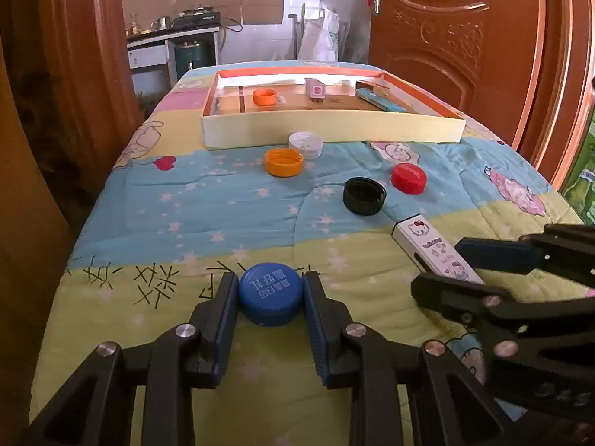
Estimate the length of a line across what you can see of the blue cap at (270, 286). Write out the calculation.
Physical size ≈ 2.9 cm
Edges: (270, 262), (270, 326)
Size in the image = 326 - 262 = 64 px
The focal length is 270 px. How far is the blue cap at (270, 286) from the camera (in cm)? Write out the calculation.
Depth = focal length · physical size / size in the image = 270 · 2.9 / 64 = 12.2 cm
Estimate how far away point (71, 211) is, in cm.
17.4
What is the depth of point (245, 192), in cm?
18.7
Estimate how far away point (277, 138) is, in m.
0.239
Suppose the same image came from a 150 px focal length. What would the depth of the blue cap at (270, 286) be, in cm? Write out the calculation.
Depth = focal length · physical size / size in the image = 150 · 2.9 / 64 = 6.8 cm
